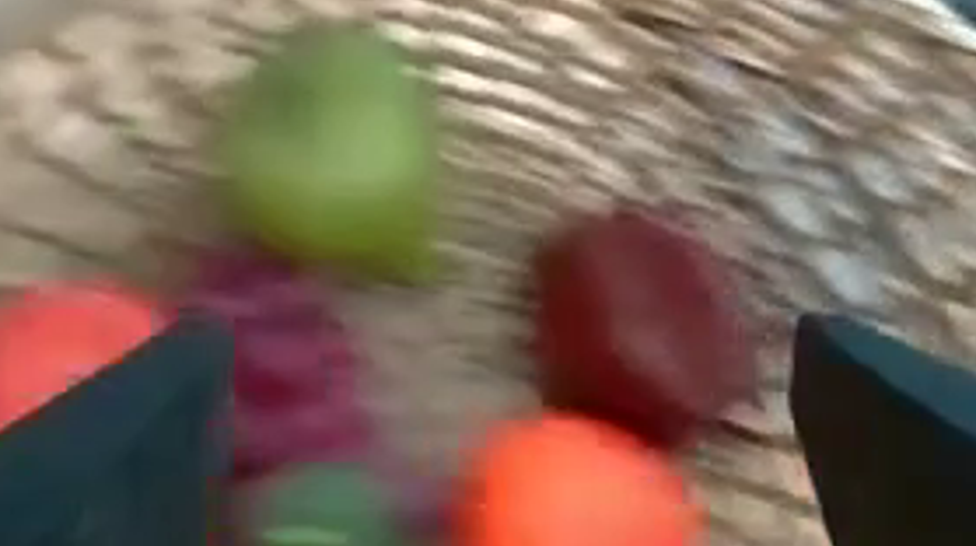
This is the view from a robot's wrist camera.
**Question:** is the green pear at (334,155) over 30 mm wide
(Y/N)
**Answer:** Y.

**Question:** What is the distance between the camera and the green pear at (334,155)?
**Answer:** 13.5 in.

